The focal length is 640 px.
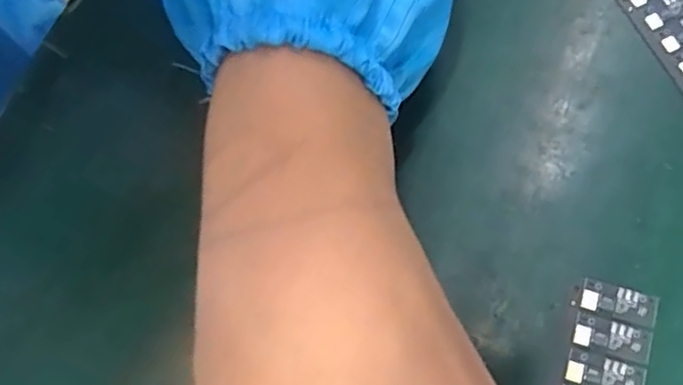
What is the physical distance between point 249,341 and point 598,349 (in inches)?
4.82

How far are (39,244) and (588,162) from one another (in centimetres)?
21.9

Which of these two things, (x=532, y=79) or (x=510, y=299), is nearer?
(x=510, y=299)

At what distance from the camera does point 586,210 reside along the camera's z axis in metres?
0.23

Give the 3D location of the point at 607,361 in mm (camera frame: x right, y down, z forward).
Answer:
(90, 57, 211)

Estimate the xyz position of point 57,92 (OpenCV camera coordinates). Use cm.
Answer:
(-11.6, -4.3, 29.2)

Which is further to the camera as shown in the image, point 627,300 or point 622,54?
point 622,54

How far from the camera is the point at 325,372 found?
0.15 meters

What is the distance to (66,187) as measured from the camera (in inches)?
11.33

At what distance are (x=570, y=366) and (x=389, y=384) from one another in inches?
3.61

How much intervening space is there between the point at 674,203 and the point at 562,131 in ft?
0.16

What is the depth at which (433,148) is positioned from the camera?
0.25 metres

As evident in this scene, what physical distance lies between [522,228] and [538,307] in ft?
0.10

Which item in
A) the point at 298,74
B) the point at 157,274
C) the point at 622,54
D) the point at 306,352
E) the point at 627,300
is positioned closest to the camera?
the point at 306,352

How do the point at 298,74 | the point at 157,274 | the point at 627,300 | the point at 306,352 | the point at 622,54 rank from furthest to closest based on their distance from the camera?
the point at 157,274, the point at 622,54, the point at 627,300, the point at 298,74, the point at 306,352

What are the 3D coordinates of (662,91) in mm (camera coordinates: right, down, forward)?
(127, -39, 234)

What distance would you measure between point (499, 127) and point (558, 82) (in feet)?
0.10

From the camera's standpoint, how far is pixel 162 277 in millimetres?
277

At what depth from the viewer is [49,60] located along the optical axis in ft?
0.97

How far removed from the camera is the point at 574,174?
0.23 m

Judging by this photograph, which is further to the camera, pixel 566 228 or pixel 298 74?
pixel 566 228

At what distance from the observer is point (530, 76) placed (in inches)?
9.95

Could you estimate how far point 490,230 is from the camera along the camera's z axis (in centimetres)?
23.6
